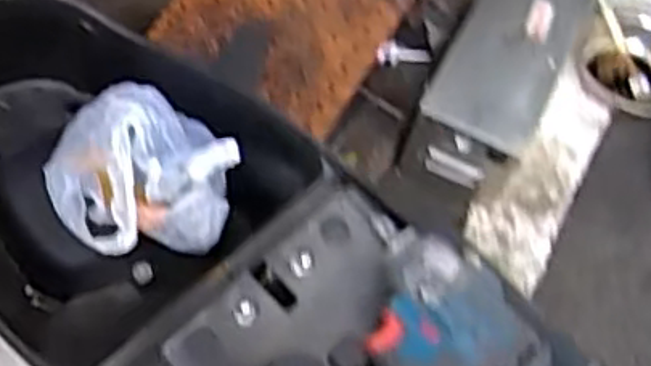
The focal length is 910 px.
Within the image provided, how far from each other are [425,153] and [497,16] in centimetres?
31.5

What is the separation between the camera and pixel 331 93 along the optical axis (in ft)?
5.07

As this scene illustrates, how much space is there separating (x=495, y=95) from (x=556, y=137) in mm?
255

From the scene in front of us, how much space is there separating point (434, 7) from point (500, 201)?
37.8 centimetres

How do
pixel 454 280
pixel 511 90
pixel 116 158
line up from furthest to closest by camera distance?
1. pixel 511 90
2. pixel 116 158
3. pixel 454 280

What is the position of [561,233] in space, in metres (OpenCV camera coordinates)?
(0.419, 0.090, 1.633)

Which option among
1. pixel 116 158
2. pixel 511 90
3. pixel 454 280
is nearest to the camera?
pixel 454 280

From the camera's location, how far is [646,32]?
1.77 meters

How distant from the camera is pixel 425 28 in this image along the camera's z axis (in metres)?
1.67

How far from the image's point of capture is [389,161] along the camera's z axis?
1.57 m

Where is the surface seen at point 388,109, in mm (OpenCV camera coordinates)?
(110, -128, 1604)

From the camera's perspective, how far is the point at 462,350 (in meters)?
0.61

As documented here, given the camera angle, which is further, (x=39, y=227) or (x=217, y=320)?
(x=39, y=227)

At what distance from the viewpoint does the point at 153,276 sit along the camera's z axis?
0.87m

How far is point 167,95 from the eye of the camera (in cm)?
87.9

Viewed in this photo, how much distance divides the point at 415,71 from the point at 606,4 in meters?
0.43

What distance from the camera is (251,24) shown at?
1.57 meters

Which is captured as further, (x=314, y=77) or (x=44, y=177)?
(x=314, y=77)

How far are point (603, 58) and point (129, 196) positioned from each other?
120.6cm

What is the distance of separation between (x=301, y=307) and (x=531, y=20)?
105.3 cm

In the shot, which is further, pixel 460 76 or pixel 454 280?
pixel 460 76

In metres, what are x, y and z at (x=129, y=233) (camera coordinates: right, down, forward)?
(-0.177, 0.046, 0.812)

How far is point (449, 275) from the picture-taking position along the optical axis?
0.63 m
